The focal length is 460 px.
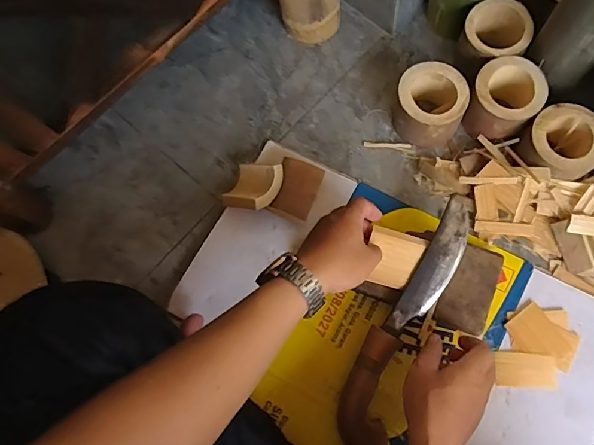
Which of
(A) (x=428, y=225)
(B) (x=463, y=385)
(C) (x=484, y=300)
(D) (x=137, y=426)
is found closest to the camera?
(D) (x=137, y=426)

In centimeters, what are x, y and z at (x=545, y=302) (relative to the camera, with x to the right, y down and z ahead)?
(31.6, 10.1, 55.1)

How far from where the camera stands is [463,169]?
602 mm

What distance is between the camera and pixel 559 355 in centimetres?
52.9

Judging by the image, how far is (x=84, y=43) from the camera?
54.8 cm

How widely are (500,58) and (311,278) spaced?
40.0 cm

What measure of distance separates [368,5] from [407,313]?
464mm

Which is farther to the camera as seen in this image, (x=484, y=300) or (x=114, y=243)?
(x=114, y=243)

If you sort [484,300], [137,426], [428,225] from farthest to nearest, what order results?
[428,225] > [484,300] > [137,426]

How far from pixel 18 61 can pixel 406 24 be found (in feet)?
1.69

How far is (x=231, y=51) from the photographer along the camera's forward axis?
0.73 metres

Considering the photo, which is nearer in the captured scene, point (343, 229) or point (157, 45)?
point (343, 229)

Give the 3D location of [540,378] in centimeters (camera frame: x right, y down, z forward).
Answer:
(29.6, 19.0, 52.4)

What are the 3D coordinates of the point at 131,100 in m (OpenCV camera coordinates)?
(-0.239, -0.178, 0.696)

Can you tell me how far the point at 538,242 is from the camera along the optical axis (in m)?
0.57

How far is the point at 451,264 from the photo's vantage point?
53.7 centimetres

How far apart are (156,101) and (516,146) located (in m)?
0.53

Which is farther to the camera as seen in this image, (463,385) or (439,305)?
(439,305)

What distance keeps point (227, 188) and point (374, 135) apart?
0.735 ft

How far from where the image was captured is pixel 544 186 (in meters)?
0.56

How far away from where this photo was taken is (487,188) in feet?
1.91

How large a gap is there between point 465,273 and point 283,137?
0.32 m

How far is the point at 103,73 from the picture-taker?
588 millimetres
